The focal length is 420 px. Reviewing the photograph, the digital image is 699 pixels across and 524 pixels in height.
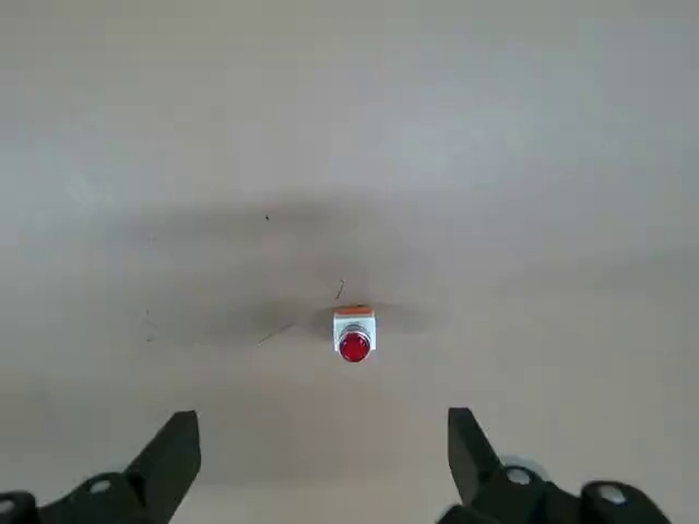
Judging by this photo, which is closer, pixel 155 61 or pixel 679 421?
pixel 155 61

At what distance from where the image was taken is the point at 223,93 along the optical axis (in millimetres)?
380

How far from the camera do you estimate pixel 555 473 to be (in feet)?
1.46

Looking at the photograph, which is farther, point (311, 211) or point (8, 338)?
point (8, 338)

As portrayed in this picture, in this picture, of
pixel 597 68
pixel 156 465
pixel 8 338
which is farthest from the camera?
pixel 8 338

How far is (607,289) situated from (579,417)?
0.447 ft

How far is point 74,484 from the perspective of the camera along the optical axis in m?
0.46

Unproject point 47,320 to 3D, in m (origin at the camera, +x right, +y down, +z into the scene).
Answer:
(-0.308, 0.057, 0.425)

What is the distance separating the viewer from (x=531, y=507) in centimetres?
8.5

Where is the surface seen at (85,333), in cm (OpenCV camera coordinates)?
(-27.0, 7.1, 42.7)

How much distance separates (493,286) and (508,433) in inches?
6.29

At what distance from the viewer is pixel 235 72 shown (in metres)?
0.38

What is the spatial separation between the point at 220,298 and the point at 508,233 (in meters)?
0.28

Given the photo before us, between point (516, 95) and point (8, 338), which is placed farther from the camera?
point (8, 338)

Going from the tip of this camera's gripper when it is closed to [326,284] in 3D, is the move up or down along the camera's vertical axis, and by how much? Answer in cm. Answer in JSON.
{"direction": "up", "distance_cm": 3.5}

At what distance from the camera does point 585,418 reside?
1.416 ft

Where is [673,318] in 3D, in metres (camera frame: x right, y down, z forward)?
(0.315, 0.053, 0.410)

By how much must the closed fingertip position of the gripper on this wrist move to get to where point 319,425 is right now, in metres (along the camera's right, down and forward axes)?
(-0.024, 0.114, 0.284)

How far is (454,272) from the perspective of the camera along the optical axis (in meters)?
0.41

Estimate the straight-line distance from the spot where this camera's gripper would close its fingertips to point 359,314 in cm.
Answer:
22.5

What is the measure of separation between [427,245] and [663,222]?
0.22 meters

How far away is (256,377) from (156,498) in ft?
1.08

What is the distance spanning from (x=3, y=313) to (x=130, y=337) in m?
0.13

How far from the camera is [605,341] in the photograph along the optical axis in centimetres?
41.6

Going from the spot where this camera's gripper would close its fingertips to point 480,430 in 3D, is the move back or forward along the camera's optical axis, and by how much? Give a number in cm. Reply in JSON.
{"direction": "back", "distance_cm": 3.8}

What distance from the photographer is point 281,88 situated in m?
0.38

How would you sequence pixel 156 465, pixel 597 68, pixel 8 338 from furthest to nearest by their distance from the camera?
pixel 8 338 → pixel 597 68 → pixel 156 465
